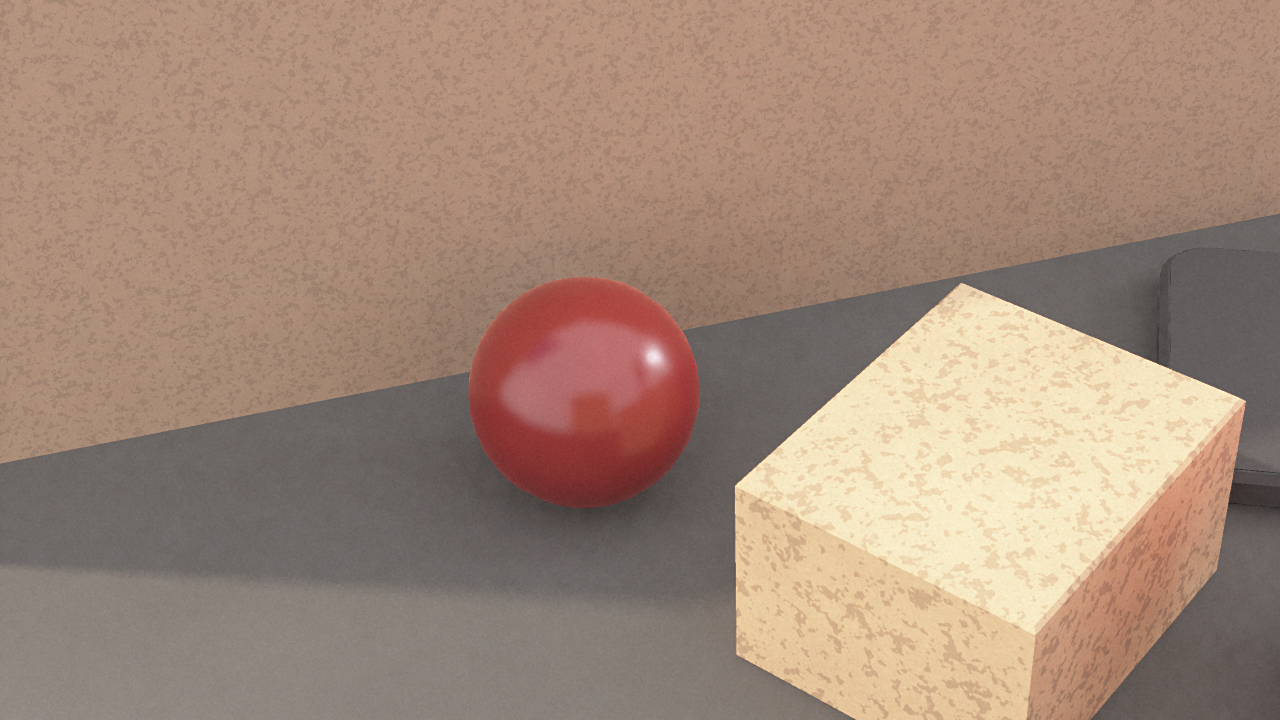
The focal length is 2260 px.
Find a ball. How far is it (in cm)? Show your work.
Location: (583, 392)
Endpoints: (468, 392), (698, 392)
Size in pixels = 698 - 468 = 230 px
Physical size ≈ 4.2 cm
Distance = focal length · physical size / size in pixels = 2260 · 4.2 / 230 = 41.3 cm
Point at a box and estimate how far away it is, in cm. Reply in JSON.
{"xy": [983, 522], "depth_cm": 35.9}
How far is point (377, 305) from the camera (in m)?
0.443
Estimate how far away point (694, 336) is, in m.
0.465
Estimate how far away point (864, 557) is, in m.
0.357
